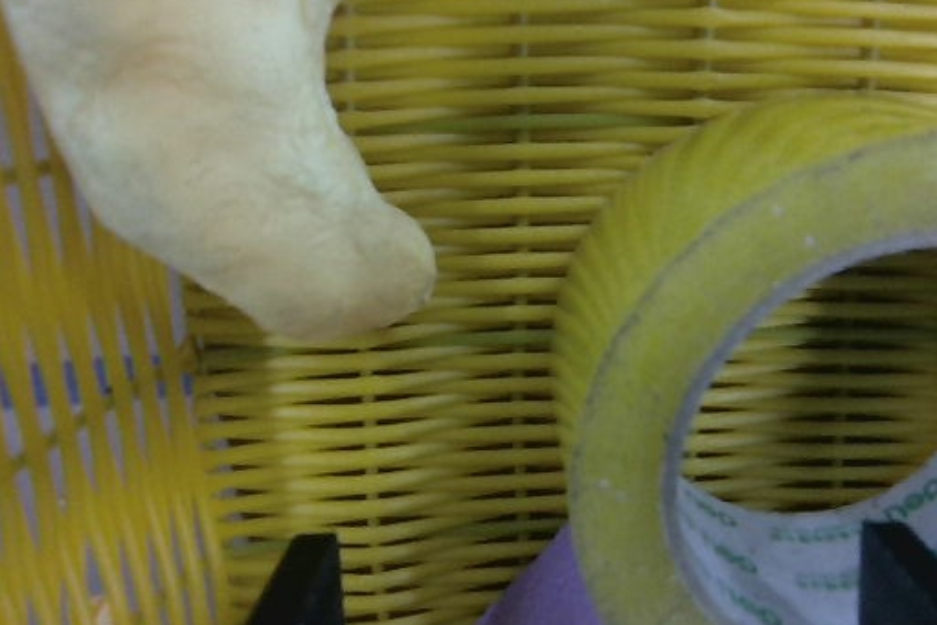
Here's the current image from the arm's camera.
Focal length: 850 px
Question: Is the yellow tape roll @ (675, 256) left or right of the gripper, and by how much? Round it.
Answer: Roughly 1 cm right for the yellow tape roll @ (675, 256).

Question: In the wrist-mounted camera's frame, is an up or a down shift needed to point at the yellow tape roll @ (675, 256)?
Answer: Shift up.

